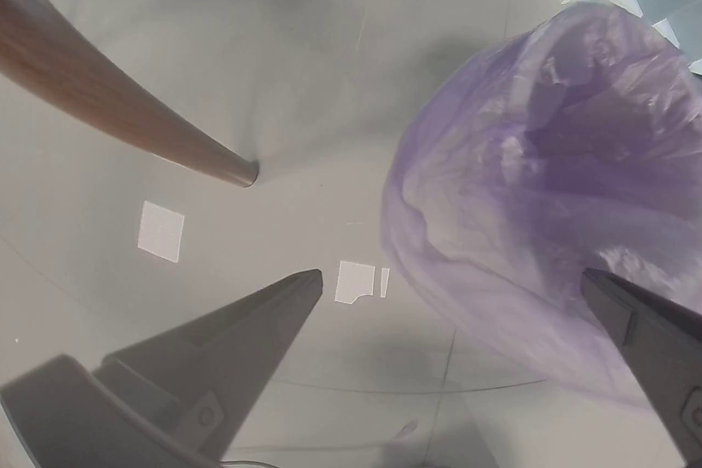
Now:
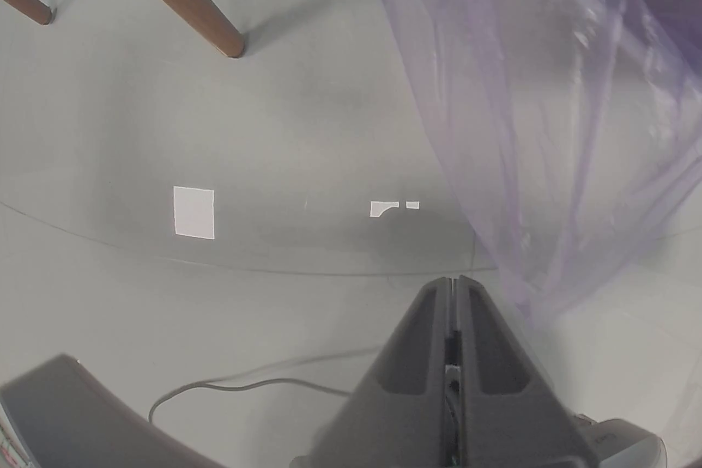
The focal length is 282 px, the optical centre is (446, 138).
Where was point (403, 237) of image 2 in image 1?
[384, 364]
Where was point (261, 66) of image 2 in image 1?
[271, 197]
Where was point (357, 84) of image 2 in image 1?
[360, 229]
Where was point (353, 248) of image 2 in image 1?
[339, 369]
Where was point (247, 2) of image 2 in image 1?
[263, 128]
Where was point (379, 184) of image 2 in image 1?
[369, 319]
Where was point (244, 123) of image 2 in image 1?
[249, 248]
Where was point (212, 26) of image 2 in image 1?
[231, 176]
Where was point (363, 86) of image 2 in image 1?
[365, 232]
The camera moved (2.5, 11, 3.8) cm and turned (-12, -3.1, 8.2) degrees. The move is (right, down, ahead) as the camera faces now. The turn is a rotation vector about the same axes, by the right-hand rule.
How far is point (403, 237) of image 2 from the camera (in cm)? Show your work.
Match in image 1: (384, 364)
Lens distortion: too large to triangulate
Estimated depth: about 30.5 cm
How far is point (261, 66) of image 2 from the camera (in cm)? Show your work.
Match in image 1: (271, 197)
Lens distortion: too large to triangulate
Estimated depth: about 26.6 cm
